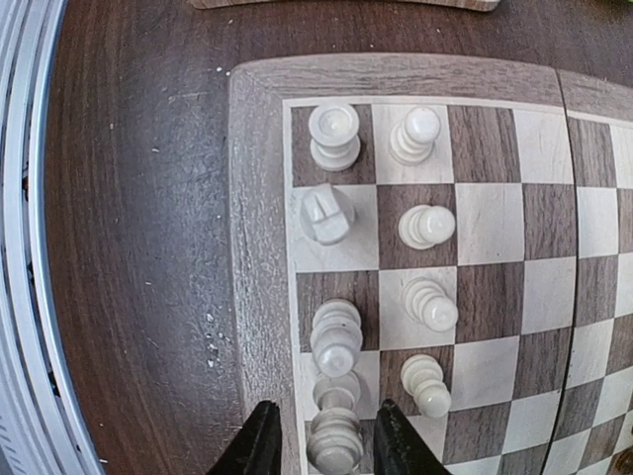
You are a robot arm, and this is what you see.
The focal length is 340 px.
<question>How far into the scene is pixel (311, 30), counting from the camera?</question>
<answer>roughly 14.2 cm</answer>
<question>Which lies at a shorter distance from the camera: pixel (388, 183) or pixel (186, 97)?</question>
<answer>pixel (388, 183)</answer>
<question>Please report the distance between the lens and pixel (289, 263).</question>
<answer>roughly 12.0 cm</answer>
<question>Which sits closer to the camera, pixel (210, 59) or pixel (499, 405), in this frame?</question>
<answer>pixel (499, 405)</answer>
